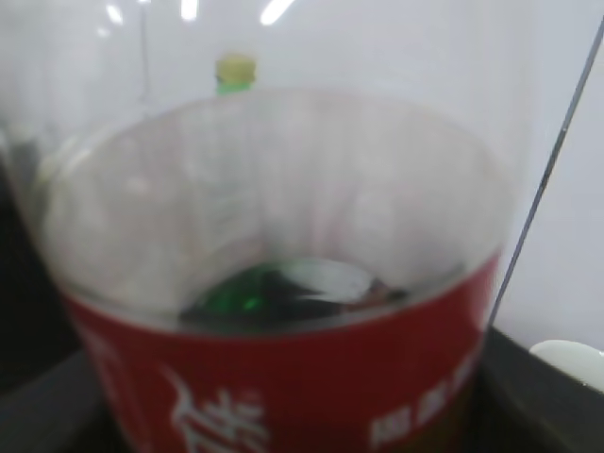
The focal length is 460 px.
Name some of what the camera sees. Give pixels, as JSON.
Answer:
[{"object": "cola bottle", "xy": [282, 359]}]

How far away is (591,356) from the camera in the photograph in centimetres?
32.0

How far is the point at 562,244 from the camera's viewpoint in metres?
0.406

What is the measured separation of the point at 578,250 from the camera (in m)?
0.403

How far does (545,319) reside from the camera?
0.391 metres

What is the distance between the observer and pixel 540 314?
0.394 meters
